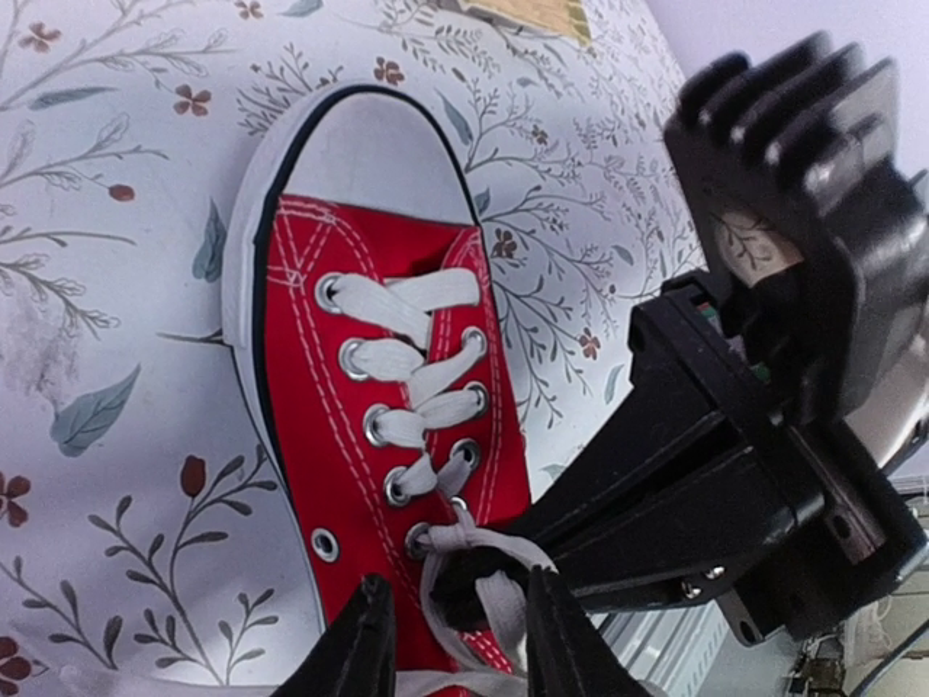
[request] Along the approach axis only, how far from the fingertips to the red shoe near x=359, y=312?
[reply] About 4.2 cm.
[request] To grab the red shoe, do I steer left or right?
[reply] Left.
